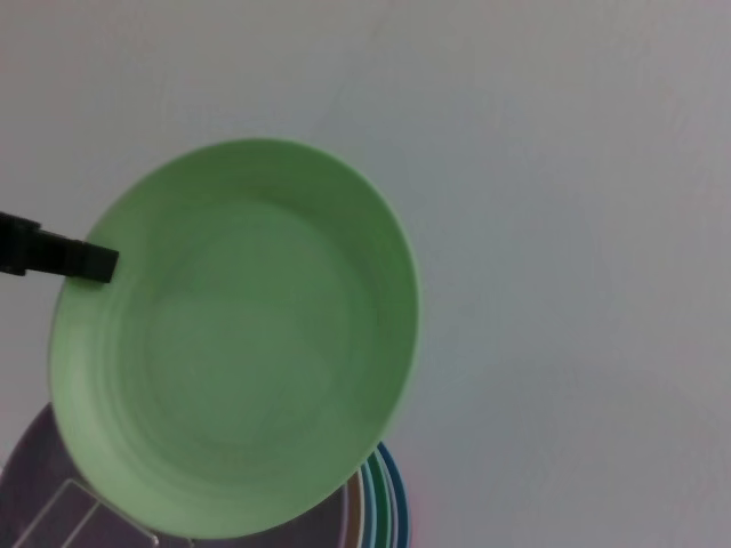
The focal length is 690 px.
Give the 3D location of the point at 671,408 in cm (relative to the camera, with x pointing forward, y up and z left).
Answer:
(54.1, -10.3, -23.1)

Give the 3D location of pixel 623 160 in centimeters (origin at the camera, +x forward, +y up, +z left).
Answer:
(60.6, 10.0, -21.7)

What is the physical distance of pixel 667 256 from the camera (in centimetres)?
57.5

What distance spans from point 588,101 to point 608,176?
75mm

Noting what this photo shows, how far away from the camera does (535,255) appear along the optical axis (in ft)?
1.95

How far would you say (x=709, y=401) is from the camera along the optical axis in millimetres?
537

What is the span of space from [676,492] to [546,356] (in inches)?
5.35

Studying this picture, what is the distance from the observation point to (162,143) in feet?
2.25

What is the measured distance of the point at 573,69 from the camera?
63.8cm

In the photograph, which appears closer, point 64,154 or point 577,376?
point 577,376

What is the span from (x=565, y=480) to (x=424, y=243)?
227mm

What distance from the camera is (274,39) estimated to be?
700 mm

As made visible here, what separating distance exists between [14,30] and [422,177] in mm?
470

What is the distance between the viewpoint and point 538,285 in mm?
588

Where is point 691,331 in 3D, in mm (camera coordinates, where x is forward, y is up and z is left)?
(554, -45, -253)

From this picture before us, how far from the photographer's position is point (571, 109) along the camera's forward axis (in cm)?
62.8

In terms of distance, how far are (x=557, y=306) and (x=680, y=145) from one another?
0.18m

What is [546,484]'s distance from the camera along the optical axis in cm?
54.0

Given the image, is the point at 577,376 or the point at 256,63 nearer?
the point at 577,376

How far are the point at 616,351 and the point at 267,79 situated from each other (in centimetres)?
41.5
